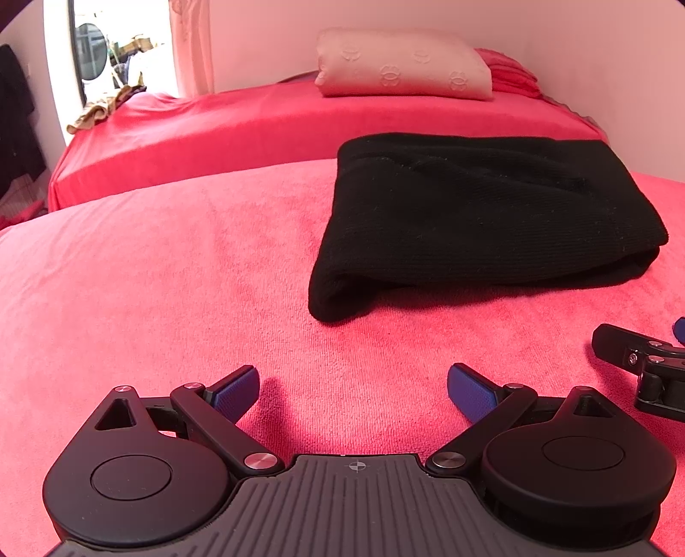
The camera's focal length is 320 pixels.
distance camera the point at x=398, y=319
In cm, please. Answer: 19.1
distance camera the point at x=135, y=237
In cm, please. Answer: 26.4
distance camera the point at x=529, y=130
In cm, please. Answer: 69.9
distance camera the point at x=154, y=255
In cm, please. Answer: 24.6
